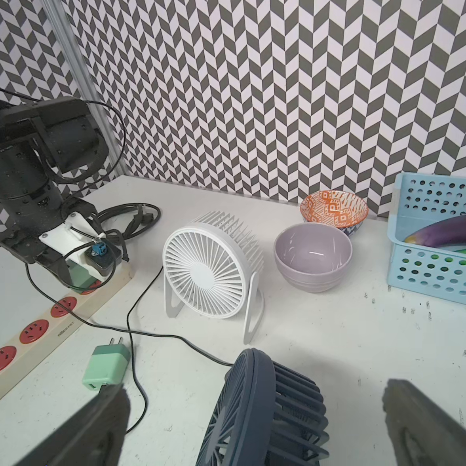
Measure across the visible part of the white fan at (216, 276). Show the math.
Physical span ≈ 12.9 cm
Edges: (164, 278), (259, 276)
Span in the image = √((259 - 164)² + (278 - 276)²) = 95 px
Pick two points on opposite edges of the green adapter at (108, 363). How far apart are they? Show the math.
Physical span ≈ 4.7 cm
Edges: (90, 357), (125, 370)
Span in the image = √((125 - 90)² + (370 - 357)²) = 37 px
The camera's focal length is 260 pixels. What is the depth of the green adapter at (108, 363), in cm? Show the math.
Depth = focal length × physical span / span in the image = 260 × 4.7 / 37 = 33.0 cm
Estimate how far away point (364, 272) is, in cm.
42.5
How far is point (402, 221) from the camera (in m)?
0.491
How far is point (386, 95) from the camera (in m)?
0.425
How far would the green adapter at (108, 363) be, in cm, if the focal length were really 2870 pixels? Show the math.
Depth = focal length × physical span / span in the image = 2870 × 4.7 / 37 = 364.6 cm
